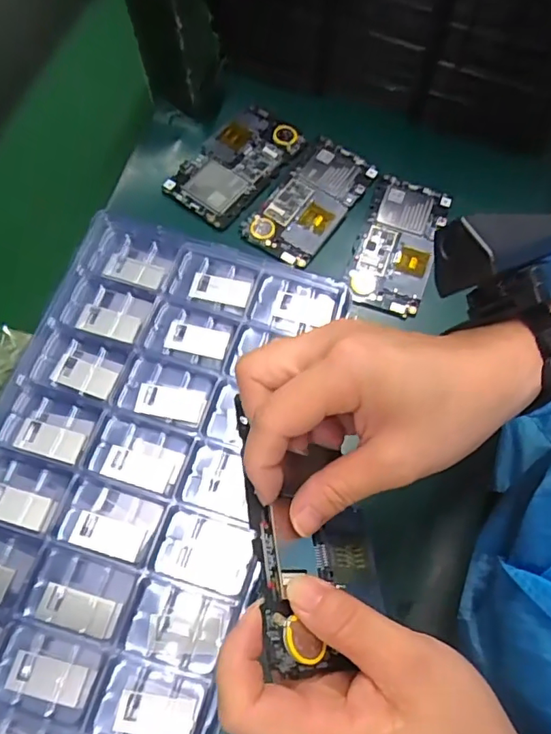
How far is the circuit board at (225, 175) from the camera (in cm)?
45.3
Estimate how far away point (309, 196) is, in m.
0.442
